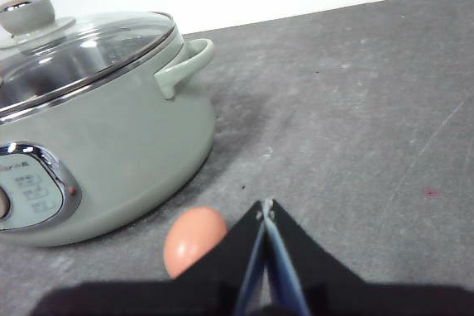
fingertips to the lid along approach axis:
221 millimetres
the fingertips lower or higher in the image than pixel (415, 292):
higher
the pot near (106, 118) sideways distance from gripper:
119 millimetres to the left
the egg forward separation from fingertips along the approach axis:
108 millimetres
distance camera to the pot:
280 millimetres
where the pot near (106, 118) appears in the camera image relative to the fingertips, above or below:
above
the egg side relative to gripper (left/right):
left
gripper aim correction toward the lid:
191 millimetres to the left / 27 millimetres up
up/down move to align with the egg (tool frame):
84 millimetres down
